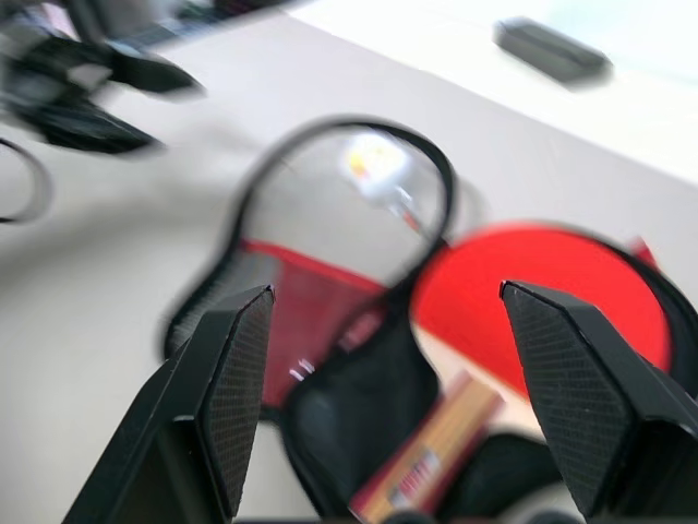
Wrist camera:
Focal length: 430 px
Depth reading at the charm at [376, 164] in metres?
0.345 m
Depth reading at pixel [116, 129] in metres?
0.282 m
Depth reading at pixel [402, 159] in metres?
0.349 m
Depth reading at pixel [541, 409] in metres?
0.086 m
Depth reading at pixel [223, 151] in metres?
0.428 m
